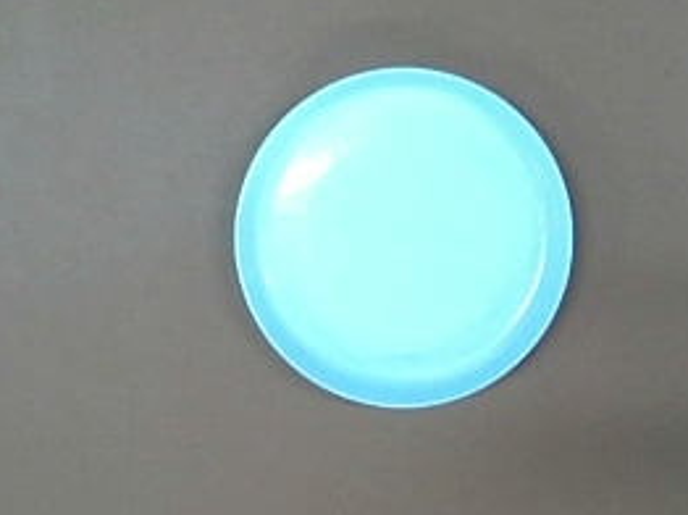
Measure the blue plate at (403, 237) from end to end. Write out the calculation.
Physical size ~ 18.8 cm
Endpoints: (404, 67), (404, 408)
Apparent size = 408 - 67 = 341 px
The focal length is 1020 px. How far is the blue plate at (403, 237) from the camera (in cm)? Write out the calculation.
Depth = focal length * physical size / apparent size = 1020 * 18.8 / 341 = 56.2 cm
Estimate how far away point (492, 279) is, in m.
0.57
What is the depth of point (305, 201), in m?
0.57
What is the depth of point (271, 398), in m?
0.59
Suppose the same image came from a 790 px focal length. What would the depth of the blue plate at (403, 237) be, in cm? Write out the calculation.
Depth = focal length * physical size / apparent size = 790 * 18.8 / 341 = 43.6 cm
